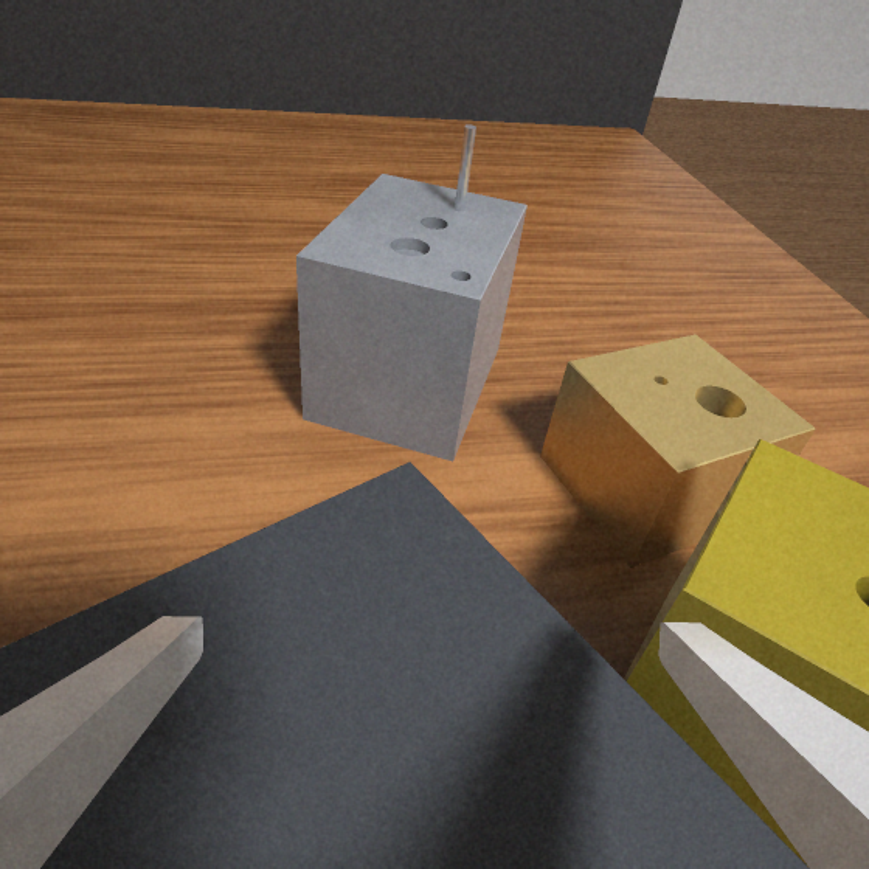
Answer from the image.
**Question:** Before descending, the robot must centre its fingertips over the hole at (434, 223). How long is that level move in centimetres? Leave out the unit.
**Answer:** 18.2

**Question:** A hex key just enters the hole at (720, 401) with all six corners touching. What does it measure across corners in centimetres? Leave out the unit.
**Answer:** 1.8

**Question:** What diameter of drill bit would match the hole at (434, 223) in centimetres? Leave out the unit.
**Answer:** 1.1

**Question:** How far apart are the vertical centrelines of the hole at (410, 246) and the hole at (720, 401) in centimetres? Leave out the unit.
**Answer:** 12.1

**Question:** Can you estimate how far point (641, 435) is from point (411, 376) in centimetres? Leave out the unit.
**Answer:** 8.5

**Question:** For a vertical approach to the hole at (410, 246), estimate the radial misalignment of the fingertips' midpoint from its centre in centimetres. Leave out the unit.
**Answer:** 16.0

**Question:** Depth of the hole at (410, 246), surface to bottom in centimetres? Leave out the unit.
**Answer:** 0.5

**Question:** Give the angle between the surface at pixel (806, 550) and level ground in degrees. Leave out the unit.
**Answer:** 0

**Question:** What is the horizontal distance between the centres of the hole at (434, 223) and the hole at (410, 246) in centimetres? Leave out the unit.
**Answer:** 2.4

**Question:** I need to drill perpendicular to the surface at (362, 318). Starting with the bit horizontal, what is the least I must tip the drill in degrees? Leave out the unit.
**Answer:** 0

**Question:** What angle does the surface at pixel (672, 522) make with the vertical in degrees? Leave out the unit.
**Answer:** 0

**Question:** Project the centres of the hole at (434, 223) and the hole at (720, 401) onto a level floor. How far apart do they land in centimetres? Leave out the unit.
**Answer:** 12.3

